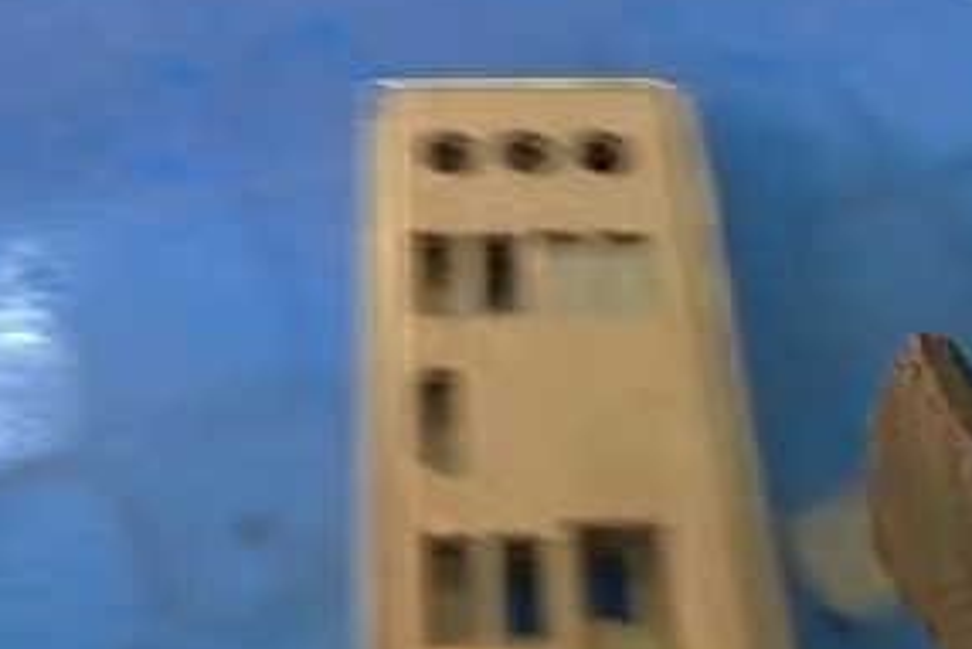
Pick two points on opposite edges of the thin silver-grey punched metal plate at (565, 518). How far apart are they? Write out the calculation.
Actual span ≈ 4.7 cm
Opposite edges: (354, 544), (765, 528)
Span in pixels = √((765 − 354)² + (544 − 528)²) = 411 px
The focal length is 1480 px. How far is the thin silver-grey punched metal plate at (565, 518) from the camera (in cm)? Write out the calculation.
Depth = focal length × actual span ÷ span in pixels = 1480 × 4.7 ÷ 411 = 16.9 cm
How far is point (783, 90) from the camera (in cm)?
22.8
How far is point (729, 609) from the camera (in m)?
0.161
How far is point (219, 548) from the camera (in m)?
0.187
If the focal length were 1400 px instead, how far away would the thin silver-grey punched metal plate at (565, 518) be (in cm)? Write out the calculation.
Depth = focal length × actual span ÷ span in pixels = 1400 × 4.7 ÷ 411 = 16.0 cm
